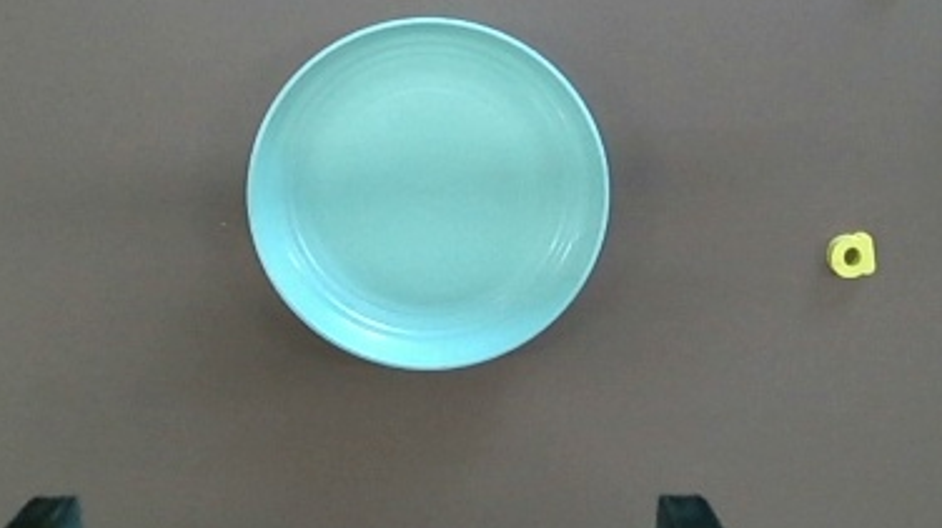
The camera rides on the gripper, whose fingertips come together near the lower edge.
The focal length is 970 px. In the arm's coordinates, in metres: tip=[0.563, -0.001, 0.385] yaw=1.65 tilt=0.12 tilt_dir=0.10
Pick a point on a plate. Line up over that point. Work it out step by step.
Plate: at (429, 171)
Where the gripper would land: (413, 121)
Gap right in the picture ≈ 0.009 m
Gap up in the picture ≈ -0.028 m
Picture right, in the arm's axes = (cos(yaw), sin(yaw)) = (cos(1.65), sin(1.65)) = (-0.079, 0.997)
Picture up, in the arm's axes = (-sin(yaw), cos(yaw)) = (-0.997, -0.079)
Move = gap right × picture right + gap up × picture up = 0.009 × (-0.079, 0.997) + (-0.028) × (-0.997, -0.079) = (0.027, 0.011) m
Target = tip + move = (0.563, -0.001) + (0.027, 0.011) = (0.590, 0.010) m
Length of the move = √(0.027² + 0.011²) = 0.029 m
Lined up before the move (within 0.02 m)? 0.029 ≥ 0.02, so no
